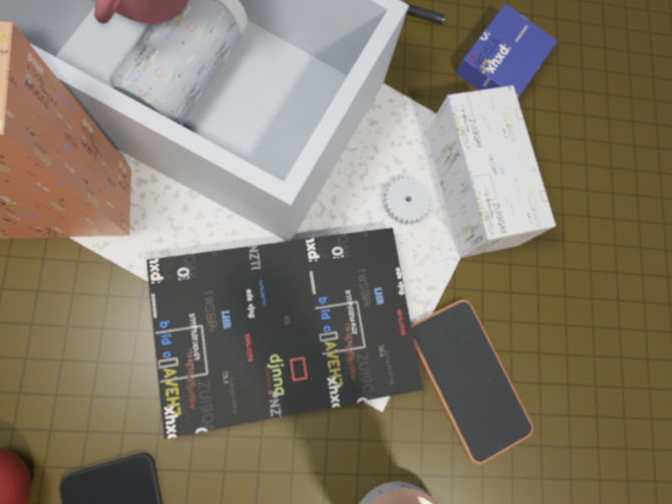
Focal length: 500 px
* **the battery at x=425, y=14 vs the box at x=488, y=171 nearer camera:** The box
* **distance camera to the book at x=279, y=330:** 45 centimeters
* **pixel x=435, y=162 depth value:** 52 centimeters
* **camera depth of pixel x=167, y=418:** 42 centimeters
